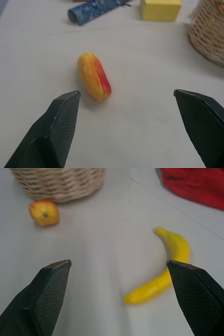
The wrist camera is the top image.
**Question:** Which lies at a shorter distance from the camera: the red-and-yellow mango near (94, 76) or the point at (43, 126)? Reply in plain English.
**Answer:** Between the red-and-yellow mango near (94, 76) and the point at (43, 126), the one that comes first in depth is the point at (43, 126).

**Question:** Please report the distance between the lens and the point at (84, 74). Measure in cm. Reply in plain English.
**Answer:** Along the camera's viewing axis, the point at (84, 74) is 24.6 cm out.

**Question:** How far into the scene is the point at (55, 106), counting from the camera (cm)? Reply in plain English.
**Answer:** The camera sees the point at (55, 106) at a depth of 7.0 cm.

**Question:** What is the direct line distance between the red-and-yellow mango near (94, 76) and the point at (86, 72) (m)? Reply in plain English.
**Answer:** The real-world distance between the red-and-yellow mango near (94, 76) and the point at (86, 72) is approximately 0.017 m.

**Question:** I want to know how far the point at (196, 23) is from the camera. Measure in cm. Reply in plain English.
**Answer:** Relative to the camera, the point at (196, 23) sits at a depth of 32.0 cm.

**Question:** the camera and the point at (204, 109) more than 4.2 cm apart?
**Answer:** yes

